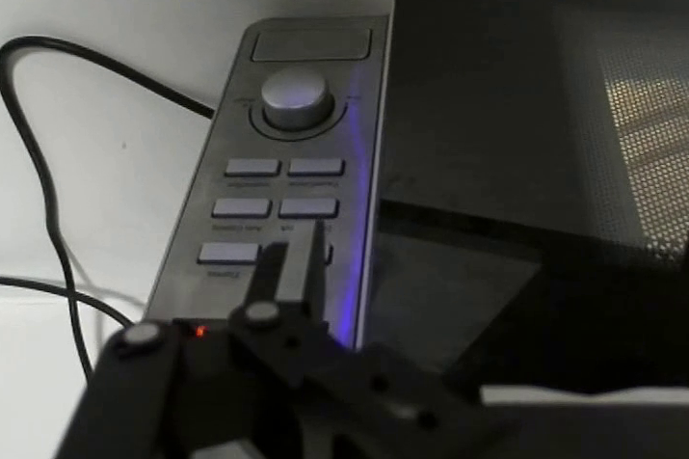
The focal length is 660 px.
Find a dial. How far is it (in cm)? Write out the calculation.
Position in the image: (297, 99)
Endpoints: (261, 99), (332, 99)
Size in the image = 332 - 261 = 71 px
Real size ~ 3.2 cm
Depth = focal length * real size / size in the image = 660 * 3.2 / 71 = 29.7 cm
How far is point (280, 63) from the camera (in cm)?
32.7
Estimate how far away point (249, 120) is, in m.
0.299
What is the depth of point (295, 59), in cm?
32.8
